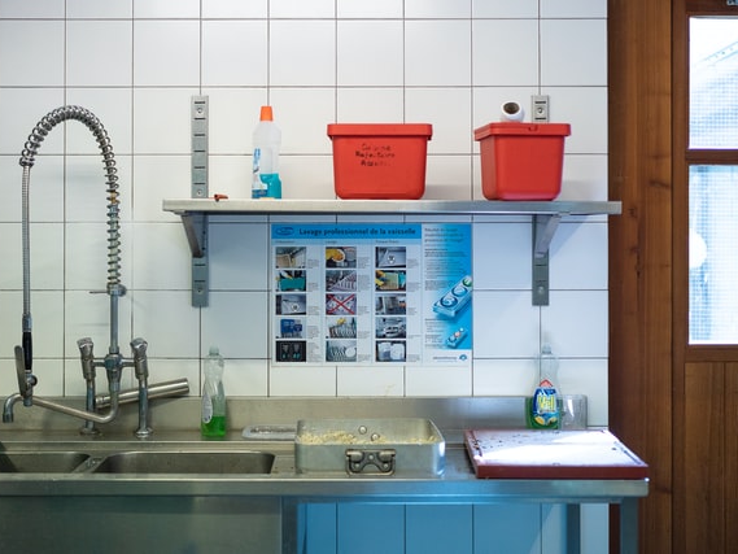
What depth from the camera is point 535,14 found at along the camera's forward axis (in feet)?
7.22

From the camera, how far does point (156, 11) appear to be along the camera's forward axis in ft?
7.13

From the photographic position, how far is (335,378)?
2.21m

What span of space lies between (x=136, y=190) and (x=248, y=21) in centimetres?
56

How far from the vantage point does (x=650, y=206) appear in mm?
2199

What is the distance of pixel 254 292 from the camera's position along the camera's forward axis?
7.22 feet

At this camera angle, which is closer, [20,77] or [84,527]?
[84,527]

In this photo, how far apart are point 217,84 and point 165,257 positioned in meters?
0.50

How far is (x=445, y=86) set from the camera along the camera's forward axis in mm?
2202

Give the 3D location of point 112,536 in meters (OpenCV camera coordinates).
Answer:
(-0.56, 0.56, 1.70)

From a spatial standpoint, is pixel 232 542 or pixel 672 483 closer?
pixel 232 542

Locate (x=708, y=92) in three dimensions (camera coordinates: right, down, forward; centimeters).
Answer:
(96, -52, 224)

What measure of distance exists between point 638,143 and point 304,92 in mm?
945

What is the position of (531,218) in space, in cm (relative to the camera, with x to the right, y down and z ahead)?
(46, -16, 221)

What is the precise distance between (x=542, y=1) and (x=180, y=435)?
1.56 metres

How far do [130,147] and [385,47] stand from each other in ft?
2.52

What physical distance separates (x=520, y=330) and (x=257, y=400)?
76cm

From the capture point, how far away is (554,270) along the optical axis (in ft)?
7.29

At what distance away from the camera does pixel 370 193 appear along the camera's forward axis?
1.94 metres

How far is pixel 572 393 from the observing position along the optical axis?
2.21 m

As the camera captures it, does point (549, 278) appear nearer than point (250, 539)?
No
